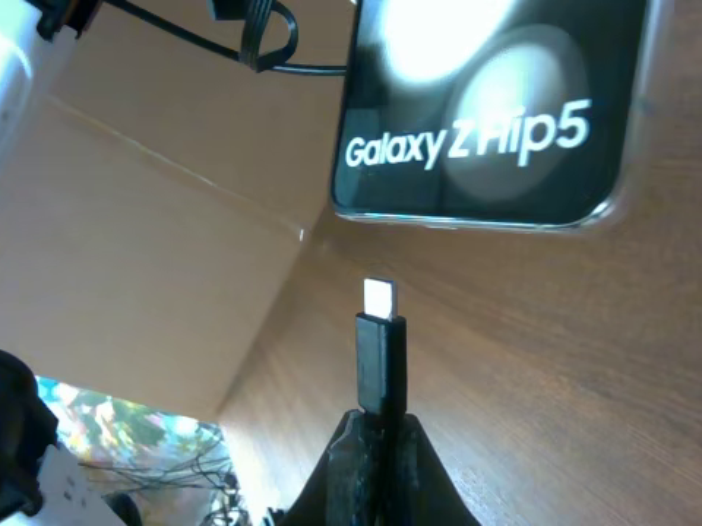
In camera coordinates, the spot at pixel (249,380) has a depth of 855 millimetres.
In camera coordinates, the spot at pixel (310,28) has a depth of 827 millimetres.
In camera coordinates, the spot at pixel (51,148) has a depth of 731 millimetres.
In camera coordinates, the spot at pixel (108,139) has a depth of 752 millimetres.
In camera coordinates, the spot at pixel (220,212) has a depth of 836 millimetres.
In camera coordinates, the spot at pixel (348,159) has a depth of 107 millimetres.
